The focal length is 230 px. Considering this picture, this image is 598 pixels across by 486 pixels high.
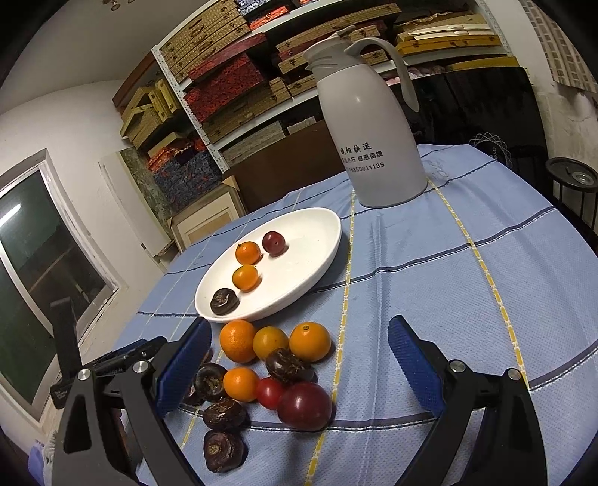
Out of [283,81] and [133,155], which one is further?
[133,155]

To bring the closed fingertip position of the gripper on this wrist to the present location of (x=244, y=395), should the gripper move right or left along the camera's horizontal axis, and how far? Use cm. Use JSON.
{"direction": "left", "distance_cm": 5.1}

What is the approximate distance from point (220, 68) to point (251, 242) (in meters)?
1.04

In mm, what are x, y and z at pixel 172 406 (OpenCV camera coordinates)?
(-49, 58, 63)

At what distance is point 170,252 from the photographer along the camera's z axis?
4.892 feet

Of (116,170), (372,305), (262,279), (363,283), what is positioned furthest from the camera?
(116,170)

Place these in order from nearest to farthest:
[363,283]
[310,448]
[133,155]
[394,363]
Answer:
[310,448]
[394,363]
[363,283]
[133,155]

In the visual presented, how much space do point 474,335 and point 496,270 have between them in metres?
0.07

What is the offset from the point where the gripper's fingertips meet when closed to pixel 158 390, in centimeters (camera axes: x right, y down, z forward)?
(-5.2, 1.2, -6.9)

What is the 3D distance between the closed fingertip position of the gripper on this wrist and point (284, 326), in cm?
13.3

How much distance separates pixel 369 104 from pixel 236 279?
32.7cm

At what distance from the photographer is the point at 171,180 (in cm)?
141.3

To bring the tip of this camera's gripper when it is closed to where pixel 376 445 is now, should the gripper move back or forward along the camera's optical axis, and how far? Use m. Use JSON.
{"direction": "back", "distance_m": 0.019}

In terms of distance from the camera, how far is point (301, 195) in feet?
1.98

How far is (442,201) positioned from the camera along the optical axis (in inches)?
11.48

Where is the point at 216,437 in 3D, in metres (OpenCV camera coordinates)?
(-0.072, 0.157, 0.141)

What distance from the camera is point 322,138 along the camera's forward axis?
104.3cm

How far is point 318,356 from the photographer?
18.6 cm

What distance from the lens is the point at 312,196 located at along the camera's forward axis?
554mm

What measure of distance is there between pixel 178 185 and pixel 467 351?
1.74 meters

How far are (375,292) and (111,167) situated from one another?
1733 mm

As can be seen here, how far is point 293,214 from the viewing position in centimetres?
43.3

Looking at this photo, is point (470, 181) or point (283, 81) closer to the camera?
point (470, 181)

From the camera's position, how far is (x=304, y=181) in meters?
1.17

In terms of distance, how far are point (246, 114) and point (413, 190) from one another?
3.454ft

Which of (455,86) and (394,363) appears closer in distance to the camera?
(394,363)

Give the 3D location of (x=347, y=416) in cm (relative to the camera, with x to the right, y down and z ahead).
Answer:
(3.5, 12.1, 13.9)
